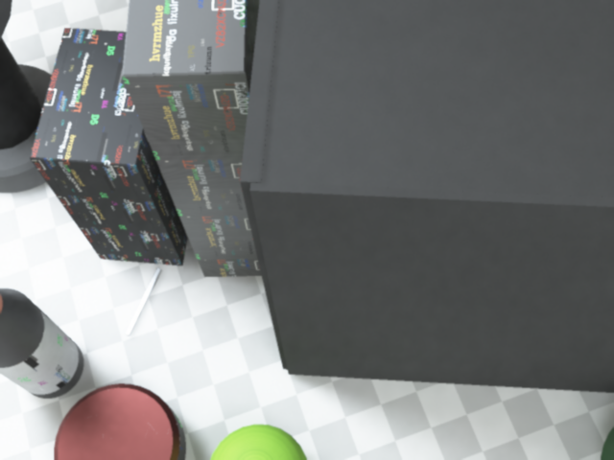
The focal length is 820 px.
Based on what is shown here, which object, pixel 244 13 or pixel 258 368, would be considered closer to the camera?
pixel 244 13

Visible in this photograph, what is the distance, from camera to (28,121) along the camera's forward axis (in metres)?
0.635

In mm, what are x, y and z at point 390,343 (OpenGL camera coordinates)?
(52, -70, -506)

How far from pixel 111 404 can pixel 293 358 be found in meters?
0.128

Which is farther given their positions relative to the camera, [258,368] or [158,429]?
[258,368]

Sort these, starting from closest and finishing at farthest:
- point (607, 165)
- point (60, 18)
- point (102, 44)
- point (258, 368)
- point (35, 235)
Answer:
point (607, 165) → point (102, 44) → point (258, 368) → point (35, 235) → point (60, 18)

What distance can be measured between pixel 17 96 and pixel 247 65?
0.926ft

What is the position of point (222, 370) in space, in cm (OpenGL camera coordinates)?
(-6.2, -10.3, -60.2)

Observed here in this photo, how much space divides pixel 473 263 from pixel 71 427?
0.317 meters

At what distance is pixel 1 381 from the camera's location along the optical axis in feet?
1.980

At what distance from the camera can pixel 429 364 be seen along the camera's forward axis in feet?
1.791

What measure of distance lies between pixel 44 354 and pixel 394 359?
0.228 m

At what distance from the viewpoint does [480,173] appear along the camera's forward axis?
32.2cm

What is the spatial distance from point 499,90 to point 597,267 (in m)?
0.097

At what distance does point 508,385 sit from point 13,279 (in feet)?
1.250

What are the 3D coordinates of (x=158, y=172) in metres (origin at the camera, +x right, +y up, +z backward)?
(-0.097, 0.037, -0.539)

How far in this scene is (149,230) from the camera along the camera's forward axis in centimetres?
57.5

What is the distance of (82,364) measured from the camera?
1.983 feet

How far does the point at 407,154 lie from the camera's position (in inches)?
12.83

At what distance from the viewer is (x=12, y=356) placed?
19.74 inches

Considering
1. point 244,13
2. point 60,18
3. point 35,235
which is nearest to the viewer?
point 244,13

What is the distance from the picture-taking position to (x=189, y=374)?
60.2cm

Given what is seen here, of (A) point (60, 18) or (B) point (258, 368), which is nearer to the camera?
(B) point (258, 368)
